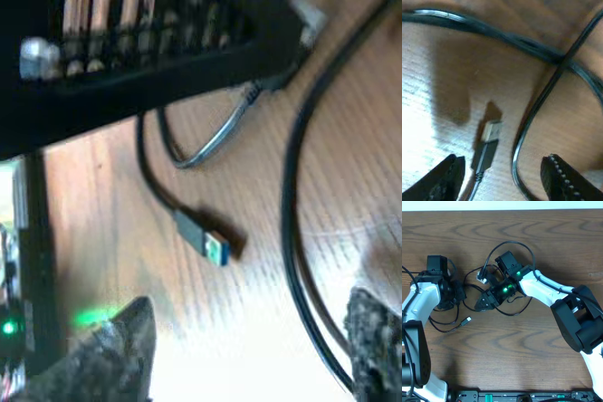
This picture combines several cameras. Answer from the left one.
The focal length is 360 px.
What distance along the pointing axis separates the jaws from the blue-tipped plug located at (211, 242)? Roughly is fine.
Approx. 6 centimetres
